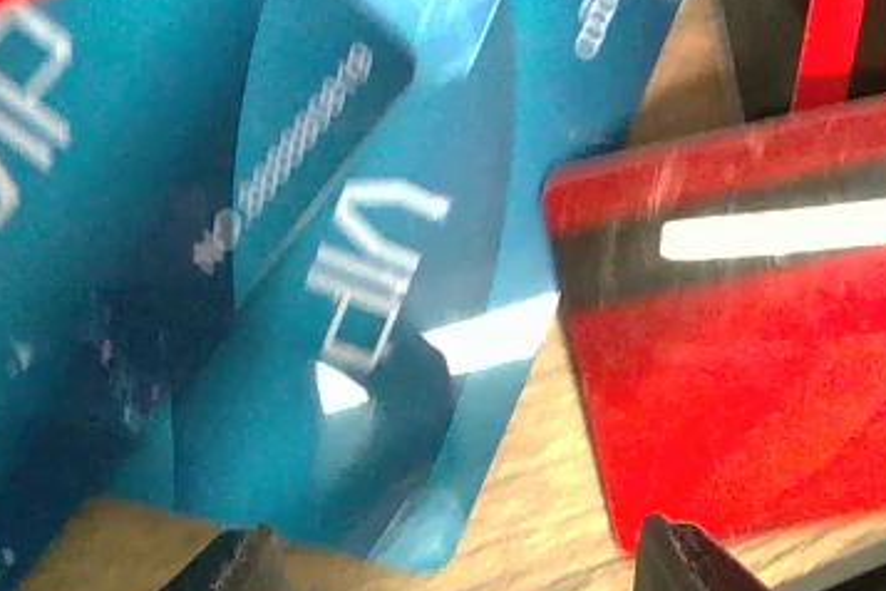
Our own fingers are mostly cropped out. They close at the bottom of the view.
**Question:** Which way is the blue cards located at 150,247 from the fingertips, left or right, and how far (meters)?
**Answer:** 0.031 metres left

**Question:** Give the up/down error between the gripper's forward axis and the blue cards located at 150,247, measured in the wrist camera view. (in meters)
**Answer:** 0.029 metres up

**Question:** After going 0.03 metres forward, am I still short of the blue cards located at 150,247? Return a boolean.
**Answer:** false

